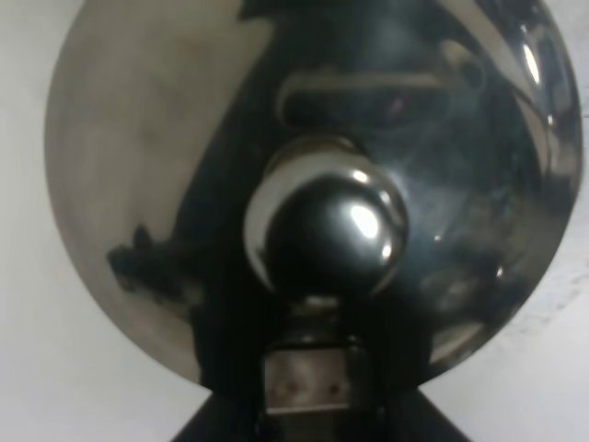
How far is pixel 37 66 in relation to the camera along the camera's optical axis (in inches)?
11.01

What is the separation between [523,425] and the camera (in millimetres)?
297

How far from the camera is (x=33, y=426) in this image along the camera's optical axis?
35.1 centimetres

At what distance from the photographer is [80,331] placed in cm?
32.3

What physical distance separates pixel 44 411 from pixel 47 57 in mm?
210

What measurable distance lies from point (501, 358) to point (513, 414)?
0.110ft

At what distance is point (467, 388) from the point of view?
0.970 feet

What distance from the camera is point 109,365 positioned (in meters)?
0.327

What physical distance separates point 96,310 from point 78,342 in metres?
0.024

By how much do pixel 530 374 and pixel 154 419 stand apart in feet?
0.698

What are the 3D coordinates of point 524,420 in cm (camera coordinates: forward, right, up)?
(29.6, 11.8, -10.3)

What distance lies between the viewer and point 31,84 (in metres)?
0.283

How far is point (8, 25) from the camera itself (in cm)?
27.6

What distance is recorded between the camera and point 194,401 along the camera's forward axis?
1.068 feet

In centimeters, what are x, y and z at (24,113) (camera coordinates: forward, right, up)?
(28.9, -14.1, 5.6)

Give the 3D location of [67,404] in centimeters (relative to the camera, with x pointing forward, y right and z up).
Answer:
(34.1, -14.0, -10.9)

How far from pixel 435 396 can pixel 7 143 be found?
262mm

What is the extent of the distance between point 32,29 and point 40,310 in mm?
154
